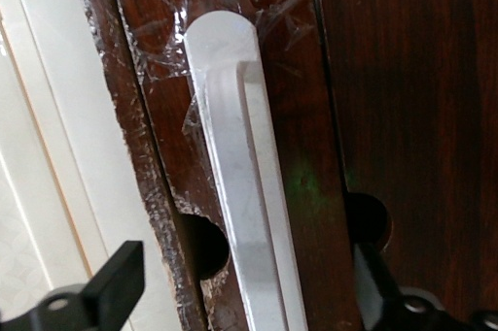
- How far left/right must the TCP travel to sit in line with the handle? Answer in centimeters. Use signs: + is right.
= -0.9
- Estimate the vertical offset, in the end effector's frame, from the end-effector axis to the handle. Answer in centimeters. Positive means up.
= 8.2
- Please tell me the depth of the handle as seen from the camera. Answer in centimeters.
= 15.3
